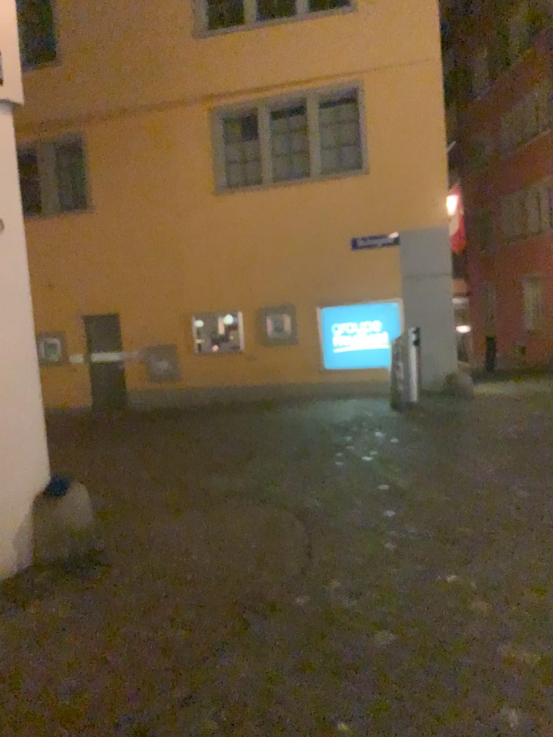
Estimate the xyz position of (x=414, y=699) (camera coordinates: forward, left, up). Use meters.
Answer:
(2.44, -0.55, -1.33)

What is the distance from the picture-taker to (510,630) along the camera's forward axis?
114 inches

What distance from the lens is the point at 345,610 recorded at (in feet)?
10.6

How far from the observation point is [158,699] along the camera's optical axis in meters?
2.63

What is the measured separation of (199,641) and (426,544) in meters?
1.67

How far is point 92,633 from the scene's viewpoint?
3.19m

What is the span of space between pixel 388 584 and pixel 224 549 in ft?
3.95

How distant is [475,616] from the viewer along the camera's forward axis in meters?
3.04

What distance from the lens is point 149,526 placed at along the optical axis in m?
4.66

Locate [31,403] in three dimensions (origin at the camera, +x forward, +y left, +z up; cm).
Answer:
(411, 161, -28)

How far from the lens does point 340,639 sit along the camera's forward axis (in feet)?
9.66

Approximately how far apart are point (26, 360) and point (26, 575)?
1.36m

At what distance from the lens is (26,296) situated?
4.05m

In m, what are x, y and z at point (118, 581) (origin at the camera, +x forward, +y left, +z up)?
(3.76, 0.95, -1.34)

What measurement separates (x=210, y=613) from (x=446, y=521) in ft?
6.24

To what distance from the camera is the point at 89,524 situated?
4.23 m
